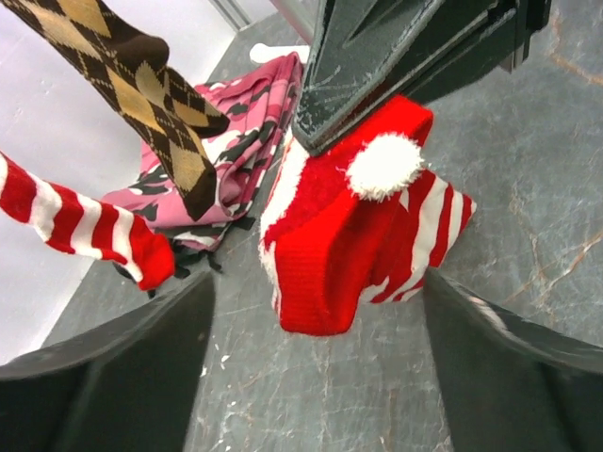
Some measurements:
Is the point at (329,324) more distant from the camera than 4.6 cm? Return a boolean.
True
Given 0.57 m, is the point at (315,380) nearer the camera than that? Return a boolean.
True
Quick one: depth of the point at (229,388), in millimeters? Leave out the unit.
329
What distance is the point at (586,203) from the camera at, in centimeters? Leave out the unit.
23.5
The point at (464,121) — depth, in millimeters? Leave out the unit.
329
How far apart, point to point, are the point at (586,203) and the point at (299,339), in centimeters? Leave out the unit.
21.5
